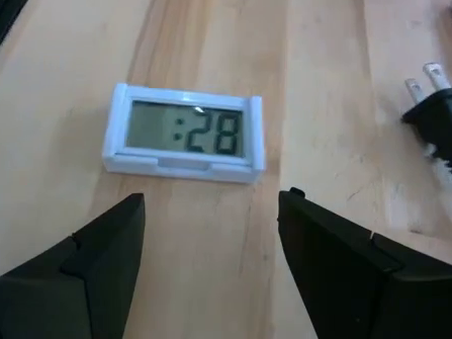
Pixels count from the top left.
Question: Counting objects from the left edge of the photo, would the plug at x=442, y=111 be counted before the white clock at x=184, y=133?
1: no
2: yes
Answer: 1

Question: If you stood in front of the camera, facing it, which way, right or left, would you turn your head to look straight at the plug at x=442, y=111?
1: right
2: left
Answer: 2

